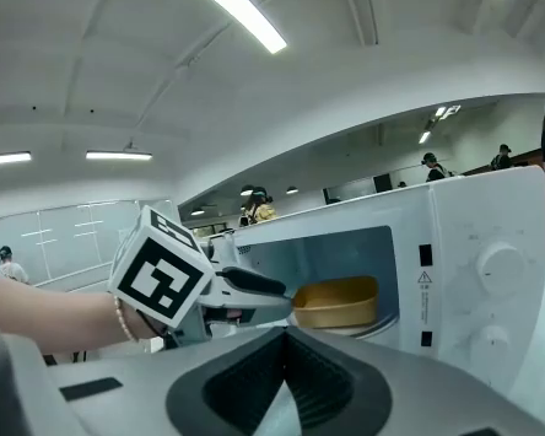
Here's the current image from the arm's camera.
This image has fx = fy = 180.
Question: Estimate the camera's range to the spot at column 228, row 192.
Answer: 503.7 cm

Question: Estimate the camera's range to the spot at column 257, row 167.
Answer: 350.5 cm

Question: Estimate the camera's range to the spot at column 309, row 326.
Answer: 29.9 cm

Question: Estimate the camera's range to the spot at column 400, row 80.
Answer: 198.0 cm

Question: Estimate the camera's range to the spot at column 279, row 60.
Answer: 264.8 cm

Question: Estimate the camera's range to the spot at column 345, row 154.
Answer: 416.8 cm

